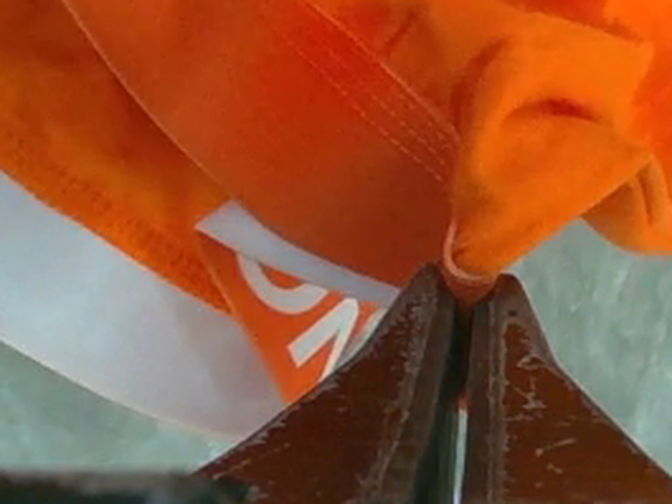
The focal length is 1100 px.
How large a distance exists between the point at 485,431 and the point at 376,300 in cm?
9.3

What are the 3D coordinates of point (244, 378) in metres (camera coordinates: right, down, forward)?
(-0.016, 0.023, 0.209)

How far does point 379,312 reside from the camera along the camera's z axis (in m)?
0.203

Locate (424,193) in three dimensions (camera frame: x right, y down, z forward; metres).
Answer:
(0.014, -0.009, 0.169)

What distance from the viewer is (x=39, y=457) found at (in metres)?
0.209

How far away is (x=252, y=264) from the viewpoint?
19.4cm

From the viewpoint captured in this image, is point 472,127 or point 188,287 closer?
point 472,127

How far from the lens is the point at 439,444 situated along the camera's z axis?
0.288 feet

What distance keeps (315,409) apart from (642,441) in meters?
0.183

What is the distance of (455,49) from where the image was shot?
0.539 feet

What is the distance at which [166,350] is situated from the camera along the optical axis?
0.202m

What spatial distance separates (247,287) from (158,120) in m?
0.037

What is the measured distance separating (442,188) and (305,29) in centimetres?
3.2

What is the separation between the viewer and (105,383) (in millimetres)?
201

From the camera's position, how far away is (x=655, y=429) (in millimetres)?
260

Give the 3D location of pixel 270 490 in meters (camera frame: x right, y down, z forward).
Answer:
(-0.004, 0.016, 0.078)

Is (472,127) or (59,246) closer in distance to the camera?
(472,127)

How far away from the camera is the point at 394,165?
0.555ft

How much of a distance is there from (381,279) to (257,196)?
23 millimetres

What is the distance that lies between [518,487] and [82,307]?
13.0 centimetres
